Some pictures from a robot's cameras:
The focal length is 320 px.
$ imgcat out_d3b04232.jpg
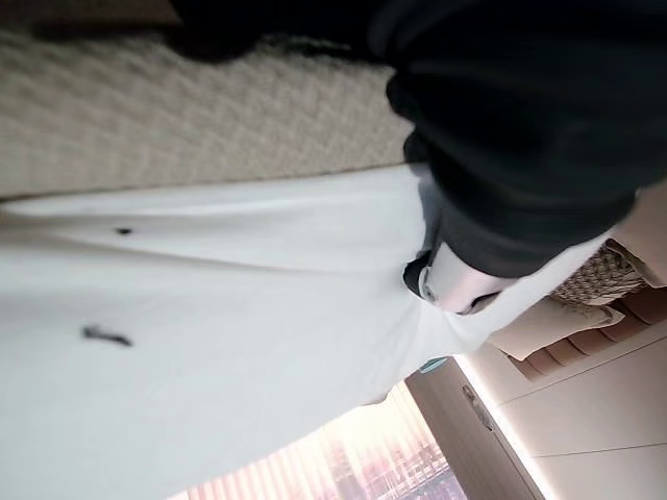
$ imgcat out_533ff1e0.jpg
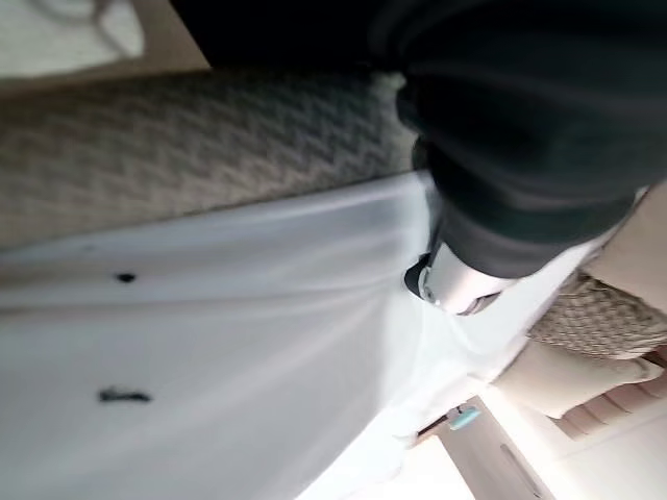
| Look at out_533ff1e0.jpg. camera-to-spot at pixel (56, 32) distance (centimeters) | 14.2 |
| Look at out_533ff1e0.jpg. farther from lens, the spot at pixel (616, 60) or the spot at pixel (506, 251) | spot at pixel (506, 251) |
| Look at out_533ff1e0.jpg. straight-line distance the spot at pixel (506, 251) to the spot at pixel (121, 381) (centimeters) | 15.0 |
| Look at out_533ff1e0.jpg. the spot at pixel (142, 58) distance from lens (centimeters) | 16.2 |
